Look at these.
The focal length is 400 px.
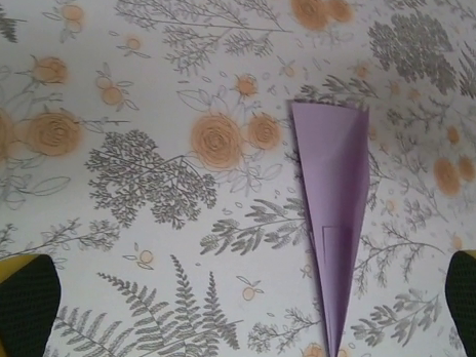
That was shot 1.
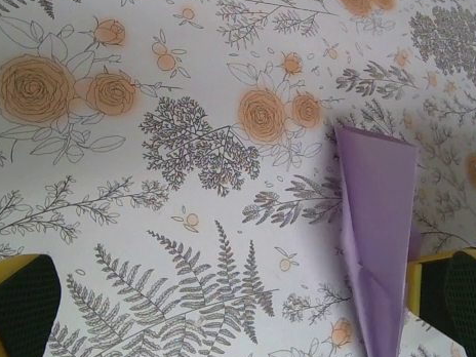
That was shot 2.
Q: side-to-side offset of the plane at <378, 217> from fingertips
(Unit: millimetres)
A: right 92
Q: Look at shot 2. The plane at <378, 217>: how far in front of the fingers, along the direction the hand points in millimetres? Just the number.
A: 154
